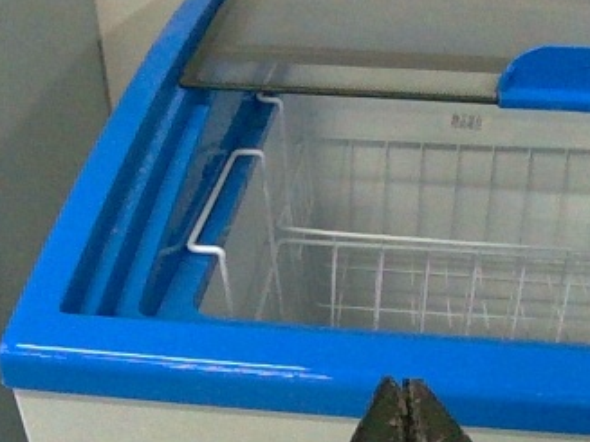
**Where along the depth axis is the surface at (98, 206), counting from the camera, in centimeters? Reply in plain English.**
Seen from the camera, the surface at (98, 206) lies at a depth of 34.6 cm.

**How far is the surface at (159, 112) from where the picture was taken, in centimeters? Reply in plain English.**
From where the picture was taken, the surface at (159, 112) is about 42.1 cm away.

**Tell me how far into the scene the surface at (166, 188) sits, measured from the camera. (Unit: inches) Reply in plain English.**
The surface at (166, 188) is at a depth of 15.3 in.

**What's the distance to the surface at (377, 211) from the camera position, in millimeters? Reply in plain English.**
From the viewpoint of this photo, the surface at (377, 211) is 808 mm away.

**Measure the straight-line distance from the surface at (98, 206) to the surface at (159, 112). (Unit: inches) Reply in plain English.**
Measured point to point, the surface at (98, 206) and the surface at (159, 112) are 3.7 in apart.

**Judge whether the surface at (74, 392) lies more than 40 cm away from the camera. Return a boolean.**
False

